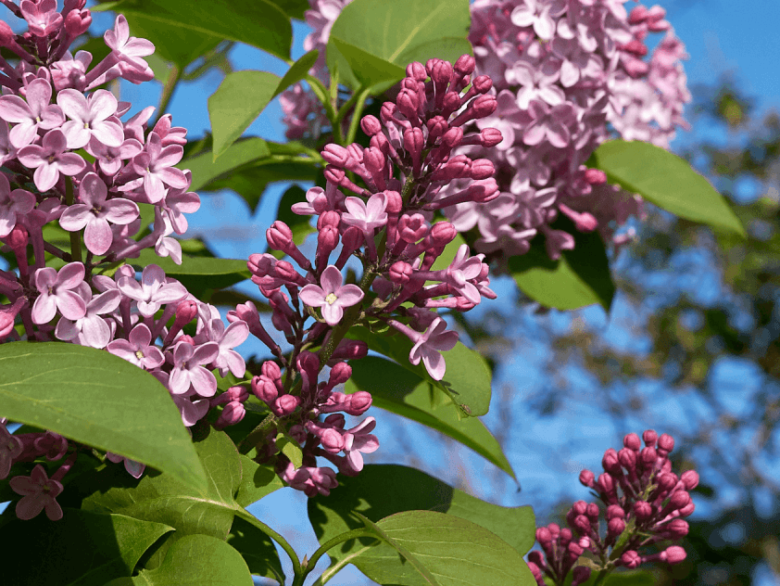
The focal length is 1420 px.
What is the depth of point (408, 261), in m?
0.322
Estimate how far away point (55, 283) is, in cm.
31.2
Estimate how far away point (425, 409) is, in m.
0.370
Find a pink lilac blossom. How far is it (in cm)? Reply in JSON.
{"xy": [81, 198], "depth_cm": 31.4}
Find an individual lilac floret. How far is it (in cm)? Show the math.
Position in the image: (332, 296)
Edge pixels: (300, 295), (364, 296)
Span in the image = sqrt((364 - 300)^2 + (296 - 295)^2) = 64 px
Actual span ≈ 1.4 cm
Depth = focal length * actual span / span in the image = 1420 * 1.4 / 64 = 31.1 cm
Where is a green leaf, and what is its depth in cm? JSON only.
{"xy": [67, 400], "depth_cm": 26.1}
